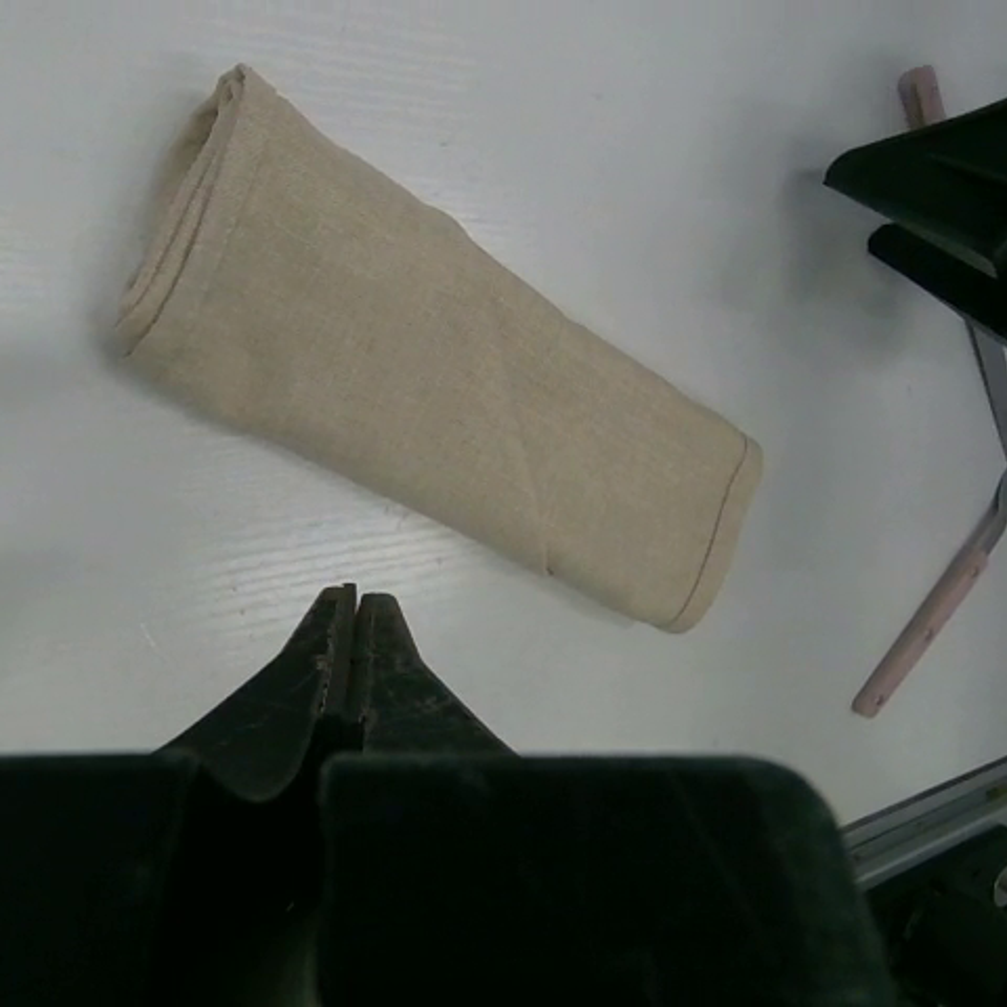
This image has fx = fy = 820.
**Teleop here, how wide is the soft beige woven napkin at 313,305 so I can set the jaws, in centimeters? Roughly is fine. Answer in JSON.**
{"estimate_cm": 9}

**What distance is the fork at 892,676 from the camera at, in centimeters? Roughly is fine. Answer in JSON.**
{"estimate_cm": 43}

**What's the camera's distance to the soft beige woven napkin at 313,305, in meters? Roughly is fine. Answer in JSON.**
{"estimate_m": 0.26}

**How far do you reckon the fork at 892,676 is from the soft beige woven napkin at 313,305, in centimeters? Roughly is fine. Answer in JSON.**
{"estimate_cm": 37}

